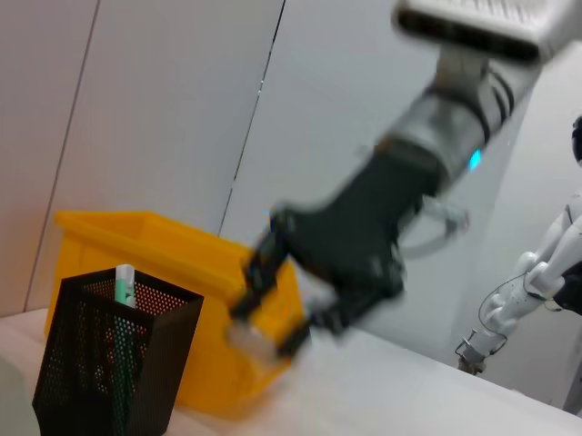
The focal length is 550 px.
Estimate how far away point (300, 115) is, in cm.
88.9
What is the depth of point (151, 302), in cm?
42.0
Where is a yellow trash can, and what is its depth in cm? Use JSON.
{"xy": [223, 381], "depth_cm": 44.7}
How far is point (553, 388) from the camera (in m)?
2.300
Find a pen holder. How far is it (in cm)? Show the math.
Pixel: (114, 361)
Endpoints: (47, 342), (181, 375)
Apparent size = √((181 − 47)² + (375 − 342)²) = 138 px
Physical size ≈ 9.5 cm
Depth = focal length × physical size / apparent size = 550 × 9.5 / 138 = 37.9 cm
